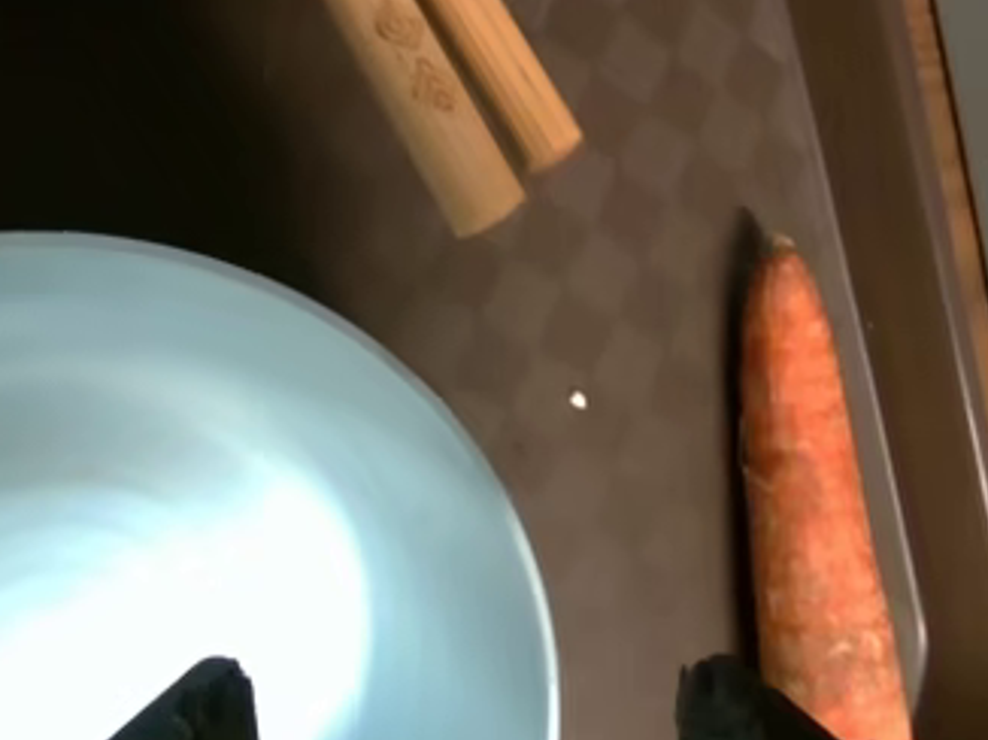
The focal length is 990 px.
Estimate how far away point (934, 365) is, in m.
0.20
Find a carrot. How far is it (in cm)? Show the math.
Pixel: (825, 635)
Edge pixels: (751, 544), (864, 522)
Size in the image = sqrt((864 - 751)^2 + (544 - 522)^2) = 115 px
Physical size: about 2.1 cm
Depth = focal length * physical size / size in the image = 990 * 2.1 / 115 = 18.1 cm
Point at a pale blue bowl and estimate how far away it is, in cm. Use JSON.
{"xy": [4, 468], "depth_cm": 13.6}
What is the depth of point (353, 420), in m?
0.12
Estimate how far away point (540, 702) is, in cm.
12.6
